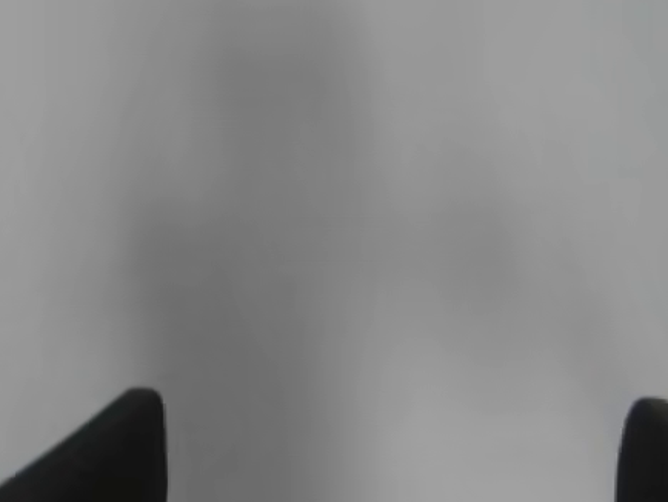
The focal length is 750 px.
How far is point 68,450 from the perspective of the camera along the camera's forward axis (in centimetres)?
9.9

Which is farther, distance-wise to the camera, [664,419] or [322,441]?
[322,441]

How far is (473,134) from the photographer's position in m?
0.246

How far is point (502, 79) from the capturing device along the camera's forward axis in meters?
0.249

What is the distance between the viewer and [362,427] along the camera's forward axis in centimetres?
22.7

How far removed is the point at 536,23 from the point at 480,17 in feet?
0.062

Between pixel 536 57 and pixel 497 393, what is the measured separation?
0.111 metres

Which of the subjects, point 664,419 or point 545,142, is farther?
point 545,142

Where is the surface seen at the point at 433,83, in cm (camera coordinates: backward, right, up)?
(-25.2, 3.3, 5.6)

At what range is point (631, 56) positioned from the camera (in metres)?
0.237

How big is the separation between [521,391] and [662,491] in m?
0.123

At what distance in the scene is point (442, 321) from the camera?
0.755 ft

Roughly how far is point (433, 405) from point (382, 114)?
96 mm

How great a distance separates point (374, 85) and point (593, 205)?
0.269 feet

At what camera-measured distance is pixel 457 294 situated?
0.760ft

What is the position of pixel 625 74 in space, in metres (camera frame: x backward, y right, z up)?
(-0.236, 0.094, 0.057)

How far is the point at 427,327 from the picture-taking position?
0.230m

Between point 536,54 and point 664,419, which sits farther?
point 536,54

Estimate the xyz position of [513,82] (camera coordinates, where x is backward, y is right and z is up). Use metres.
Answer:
(-0.248, 0.060, 0.056)

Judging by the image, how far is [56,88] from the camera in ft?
0.826
